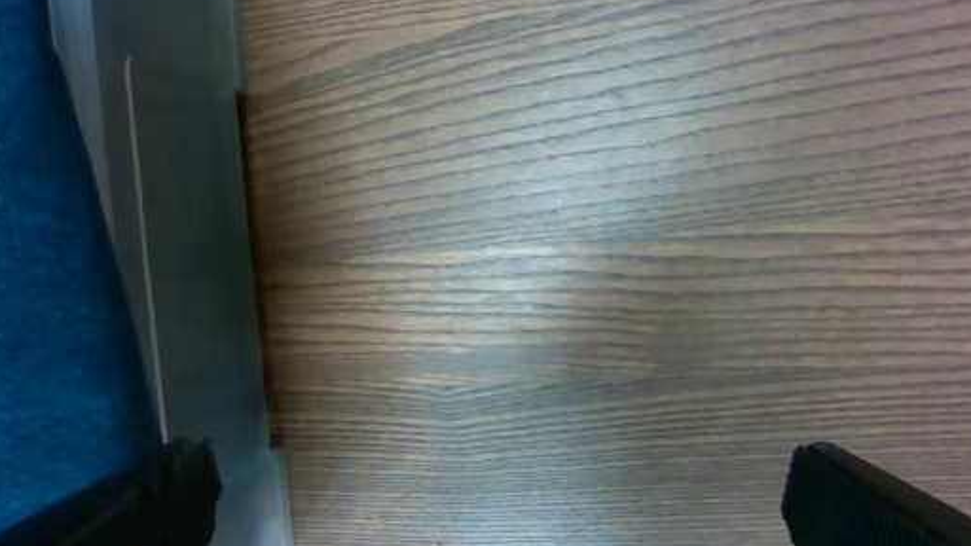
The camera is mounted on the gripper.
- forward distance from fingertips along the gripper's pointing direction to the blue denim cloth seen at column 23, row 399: 3.4 inches
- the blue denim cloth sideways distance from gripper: 6.1 inches left
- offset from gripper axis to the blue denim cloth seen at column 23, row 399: 6.1 inches left, then 2.1 inches down
